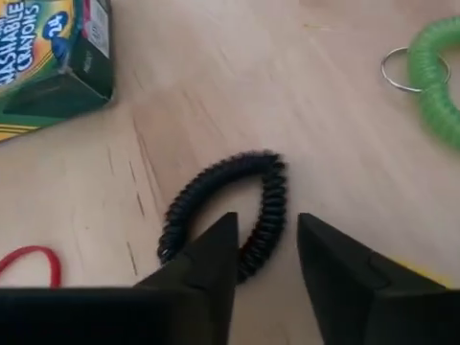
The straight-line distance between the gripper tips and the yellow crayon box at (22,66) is 130 millimetres.
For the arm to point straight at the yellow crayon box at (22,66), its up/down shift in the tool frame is 54 millimetres up.
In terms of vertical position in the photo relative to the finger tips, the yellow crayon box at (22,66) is further up.
